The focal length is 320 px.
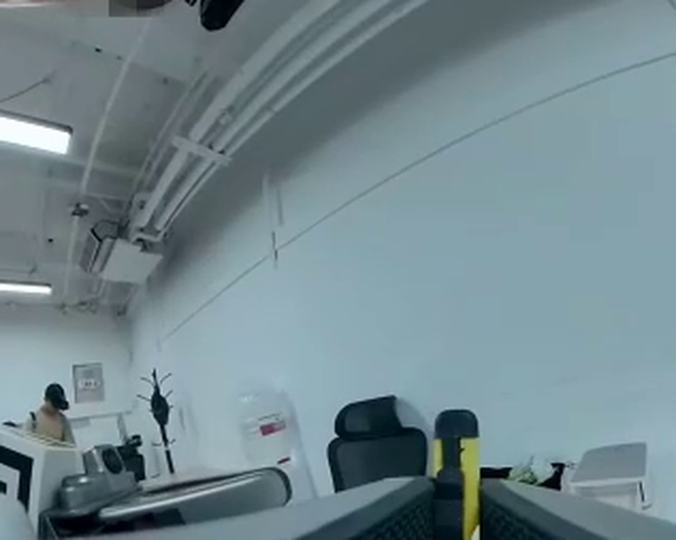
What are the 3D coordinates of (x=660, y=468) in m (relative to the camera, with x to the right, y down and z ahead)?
(0.898, 0.578, 0.505)

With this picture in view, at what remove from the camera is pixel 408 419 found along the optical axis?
4.236 ft

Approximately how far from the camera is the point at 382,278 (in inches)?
58.65

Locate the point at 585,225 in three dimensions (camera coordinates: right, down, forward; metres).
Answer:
(0.817, -0.189, 0.887)

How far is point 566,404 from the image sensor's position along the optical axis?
831 millimetres

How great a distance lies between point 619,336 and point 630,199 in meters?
0.482

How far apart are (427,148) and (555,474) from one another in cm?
143.0

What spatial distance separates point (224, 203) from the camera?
9.032ft

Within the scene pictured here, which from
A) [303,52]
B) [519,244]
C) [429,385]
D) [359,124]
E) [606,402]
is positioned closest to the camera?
[606,402]

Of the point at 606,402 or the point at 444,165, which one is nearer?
the point at 606,402

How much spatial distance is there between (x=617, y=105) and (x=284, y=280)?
73.75 inches

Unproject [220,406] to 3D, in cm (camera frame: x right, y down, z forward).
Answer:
(-97.4, 102.4, 252.5)

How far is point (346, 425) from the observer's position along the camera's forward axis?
139.6 cm

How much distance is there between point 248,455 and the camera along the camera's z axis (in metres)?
1.756

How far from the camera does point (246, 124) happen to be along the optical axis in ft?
6.190

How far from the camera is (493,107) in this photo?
1.214 meters

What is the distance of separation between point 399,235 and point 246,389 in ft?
3.974

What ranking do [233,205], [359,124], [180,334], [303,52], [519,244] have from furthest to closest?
[180,334], [233,205], [359,124], [303,52], [519,244]

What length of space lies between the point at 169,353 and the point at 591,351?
3741 mm

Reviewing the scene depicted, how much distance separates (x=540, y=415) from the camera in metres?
0.890

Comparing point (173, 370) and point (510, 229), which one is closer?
point (510, 229)

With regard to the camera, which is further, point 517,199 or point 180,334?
point 180,334

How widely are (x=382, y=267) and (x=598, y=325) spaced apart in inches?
37.51
